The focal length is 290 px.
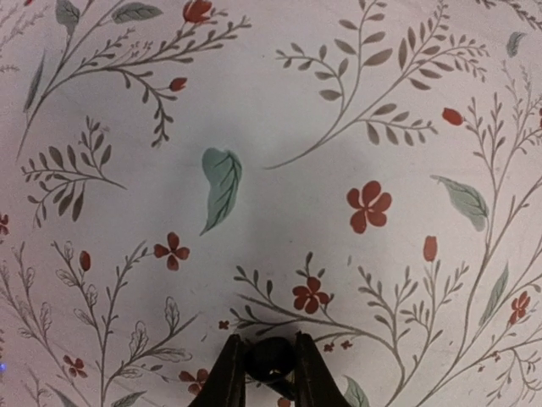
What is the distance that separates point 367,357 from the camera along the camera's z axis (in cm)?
9.5

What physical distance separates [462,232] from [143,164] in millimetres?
119

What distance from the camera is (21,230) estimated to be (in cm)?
9.6

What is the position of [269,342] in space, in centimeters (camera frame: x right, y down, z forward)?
(0.0, 4.9, 9.1)

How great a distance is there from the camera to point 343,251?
0.093 metres

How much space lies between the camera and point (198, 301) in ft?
0.312

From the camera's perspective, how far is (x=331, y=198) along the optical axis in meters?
0.092

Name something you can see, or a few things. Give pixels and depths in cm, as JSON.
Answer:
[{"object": "tiny black earbud", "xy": [273, 359], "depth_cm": 8.3}]

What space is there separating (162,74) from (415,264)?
0.112 m

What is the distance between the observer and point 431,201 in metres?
0.091

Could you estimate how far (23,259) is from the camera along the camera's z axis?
3.81 inches

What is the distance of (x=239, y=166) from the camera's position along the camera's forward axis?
92 millimetres

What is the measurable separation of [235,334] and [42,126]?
0.373 ft

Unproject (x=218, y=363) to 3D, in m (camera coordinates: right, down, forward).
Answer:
(-0.015, 0.048, 0.075)

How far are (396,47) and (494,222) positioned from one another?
0.078 meters
